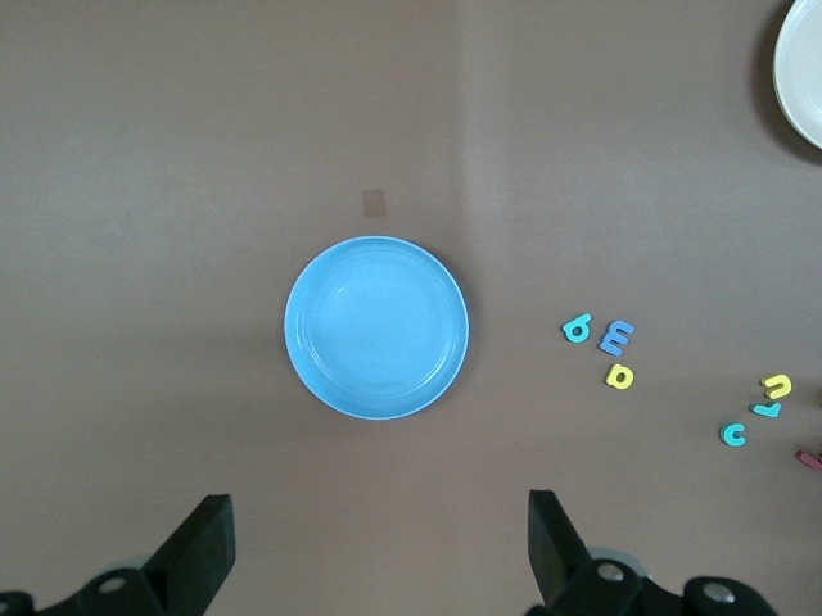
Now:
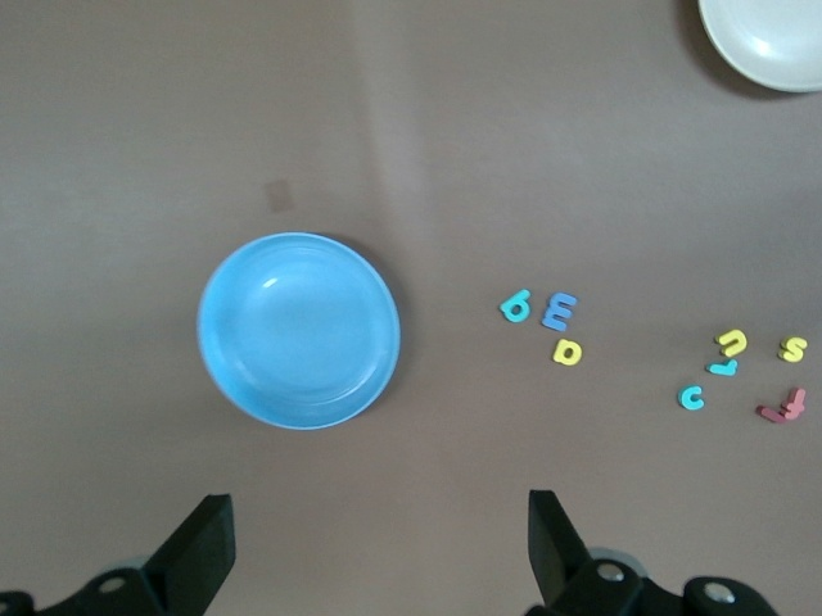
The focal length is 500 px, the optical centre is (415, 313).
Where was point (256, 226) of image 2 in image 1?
[349, 228]
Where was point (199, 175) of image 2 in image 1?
[305, 177]
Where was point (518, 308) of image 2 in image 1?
[578, 330]
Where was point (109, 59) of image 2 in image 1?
[243, 69]
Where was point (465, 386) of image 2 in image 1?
[520, 398]
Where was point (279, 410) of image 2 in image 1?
[346, 398]
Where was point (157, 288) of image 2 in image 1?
[250, 273]
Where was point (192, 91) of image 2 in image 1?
[310, 104]
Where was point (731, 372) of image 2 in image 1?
[774, 414]
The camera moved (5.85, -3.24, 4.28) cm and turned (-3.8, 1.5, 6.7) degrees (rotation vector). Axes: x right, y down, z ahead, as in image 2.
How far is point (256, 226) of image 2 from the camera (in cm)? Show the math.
Same point in image 1: (349, 228)
Lens distortion: small
With the camera's turn undone = (349, 228) rotated by (3.8, -1.5, -6.7) degrees = (323, 202)
Shift in x = 323 - 256 = 67 px
Pixels from centre = 323 - 415 = -92 px
Depth = (focal length * move right - pixels from centre * move ahead) / shift = (500 * 5.85 - (-92) * 4.28) / 67 = (2925 - (-393.76)) / 67 = 3318.76 / 67 = 49.5 cm
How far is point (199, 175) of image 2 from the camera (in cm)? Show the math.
Same point in image 1: (305, 177)
Lens distortion: small
With the camera's turn undone = (305, 177) rotated by (3.8, -1.5, -6.7) degrees = (271, 155)
Shift in x = 271 - 199 = 72 px
Pixels from centre = 271 - 415 = -144 px
Depth = (focal length * move right - pixels from centre * move ahead) / shift = (500 * 5.85 - (-144) * 4.28) / 72 = (2925 - (-616.32)) / 72 = 3541.32 / 72 = 49.2 cm
